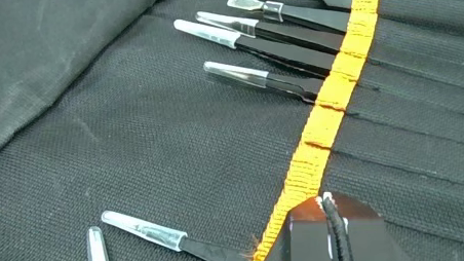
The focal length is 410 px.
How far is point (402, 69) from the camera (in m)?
0.144
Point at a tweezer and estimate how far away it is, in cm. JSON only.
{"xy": [320, 40], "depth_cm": 14.8}
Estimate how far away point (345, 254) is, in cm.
7.0
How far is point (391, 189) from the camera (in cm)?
11.1
